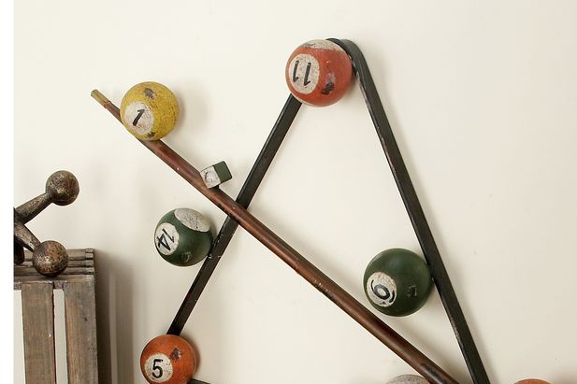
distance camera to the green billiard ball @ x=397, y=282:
1.3 m
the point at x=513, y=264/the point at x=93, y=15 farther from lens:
the point at x=93, y=15
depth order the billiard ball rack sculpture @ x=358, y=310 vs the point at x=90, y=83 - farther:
the point at x=90, y=83
